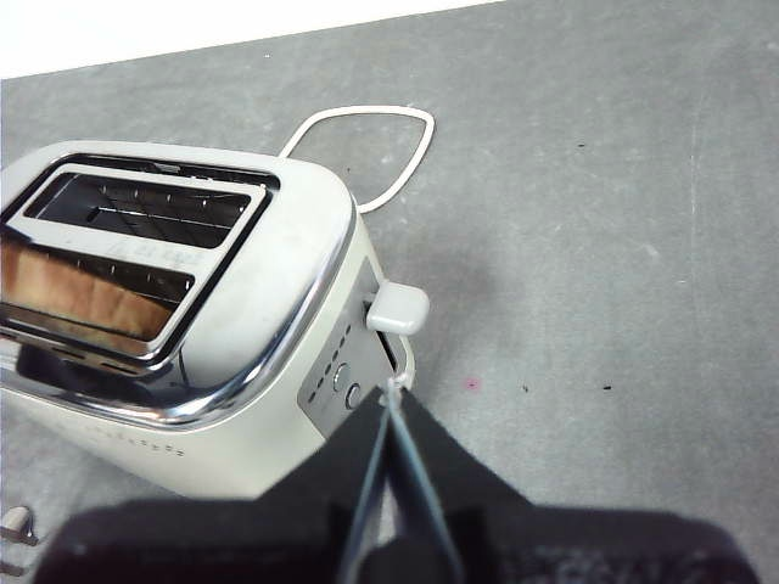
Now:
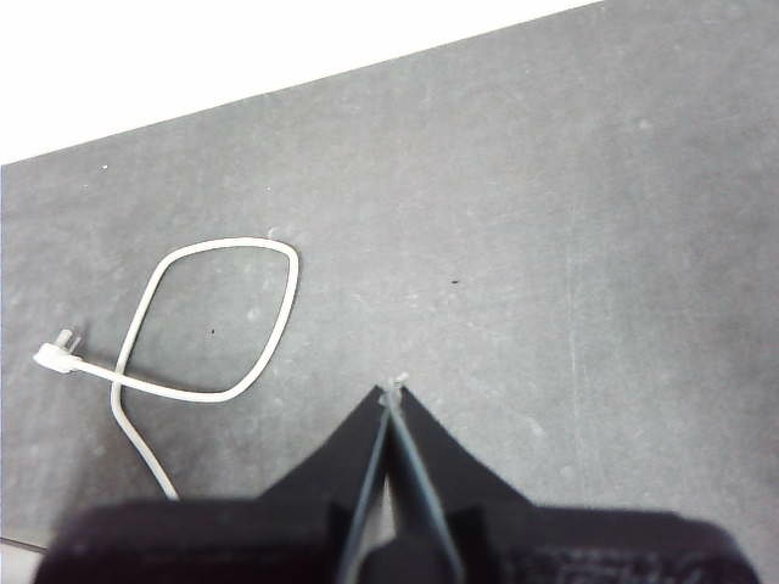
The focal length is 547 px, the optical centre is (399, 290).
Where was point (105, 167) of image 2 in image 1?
[267, 56]
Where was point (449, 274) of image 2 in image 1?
[576, 140]
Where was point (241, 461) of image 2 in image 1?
hidden
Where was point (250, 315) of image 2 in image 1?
[384, 160]
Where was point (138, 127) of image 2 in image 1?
[300, 31]
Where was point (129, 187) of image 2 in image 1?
[286, 70]
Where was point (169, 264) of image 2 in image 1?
[315, 122]
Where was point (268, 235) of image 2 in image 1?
[407, 106]
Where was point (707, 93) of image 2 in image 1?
out of view
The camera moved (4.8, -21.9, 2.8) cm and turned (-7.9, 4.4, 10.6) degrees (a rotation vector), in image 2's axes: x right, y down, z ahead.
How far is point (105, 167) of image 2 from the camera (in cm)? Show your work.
In image 1: (267, 56)
Lens distortion: small
Corrected for the turn = (267, 56) rotated by (7.9, -4.4, -10.6) degrees = (158, -11)
Shift in y = -11 - 167 = -178 px
Pixels from centre = -11 - 290 = -301 px
Depth = (focal length × move down - pixels from centre × move ahead) / shift = (547 × (-21.9) - (-301) × 2.8) / (-178) = (-11979.3 - (-842.8)) / (-178) = -11136.5 / (-178) = 62.6 cm
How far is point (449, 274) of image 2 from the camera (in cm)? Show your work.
In image 1: (576, 140)
Lens distortion: small
Corrected for the turn = (576, 140) rotated by (7.9, -4.4, -10.6) degrees = (500, 32)
Shift in y = 32 - 274 = -242 px
Pixels from centre = 32 - 290 = -258 px
Depth = (focal length × move down - pixels from centre × move ahead) / shift = (547 × (-21.9) - (-258) × 2.8) / (-242) = (-11979.3 - (-722.4)) / (-242) = -11256.9 / (-242) = 46.5 cm
